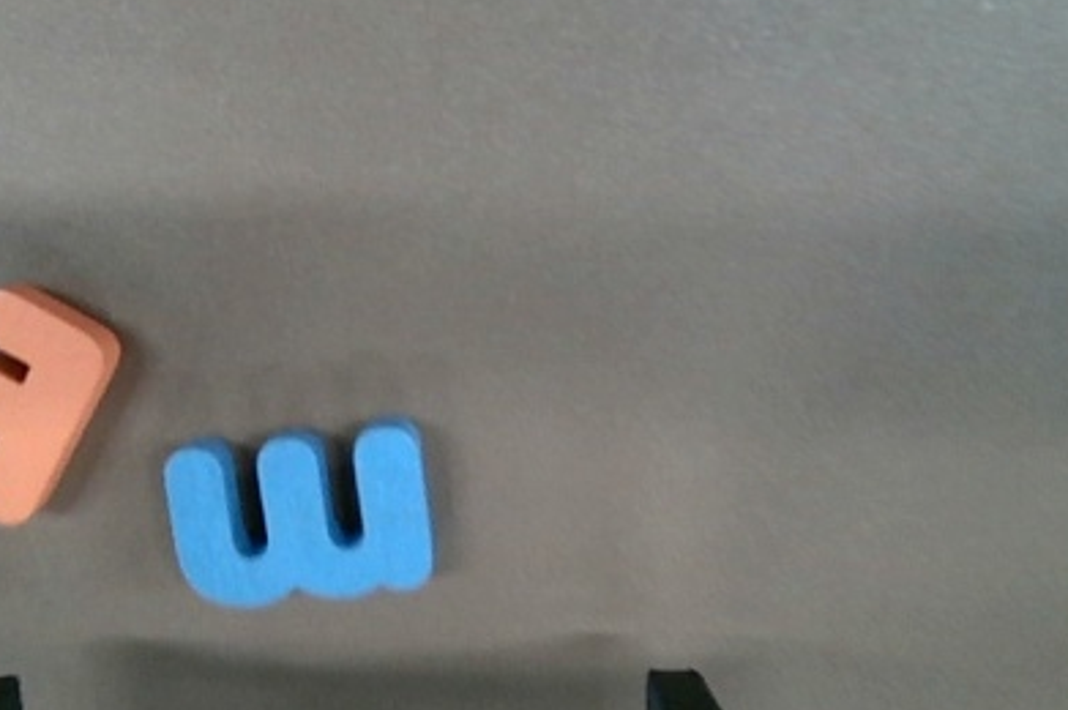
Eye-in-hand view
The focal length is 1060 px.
Ignore everything else; how wide is the blue letter? Give it in cm.
Answer:
2.3 cm.
Estimate the physical length of the blue letter from the picture. Give it in cm.
Answer:
3.8 cm.
